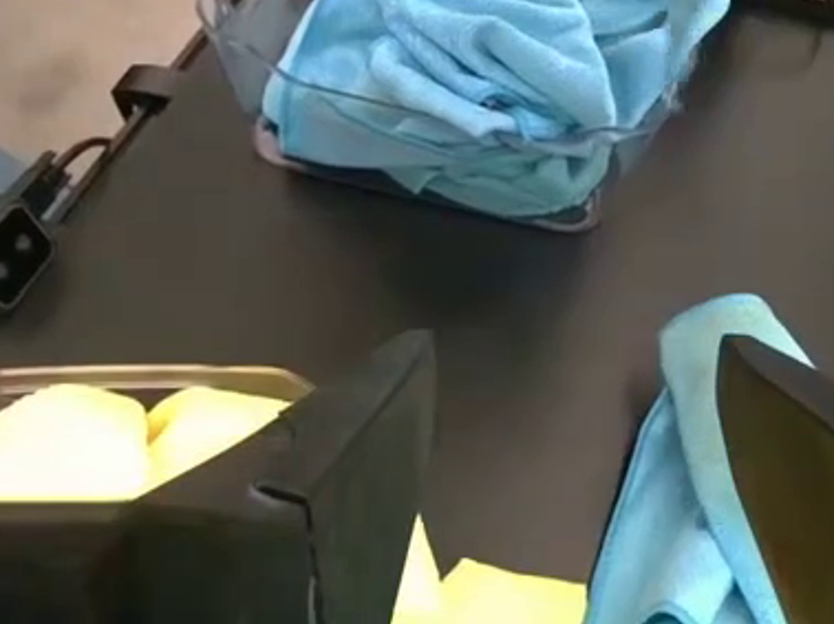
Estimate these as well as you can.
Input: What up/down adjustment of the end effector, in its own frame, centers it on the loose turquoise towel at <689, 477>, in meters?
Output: down: 0.169
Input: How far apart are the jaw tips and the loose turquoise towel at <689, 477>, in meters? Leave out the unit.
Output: 0.257
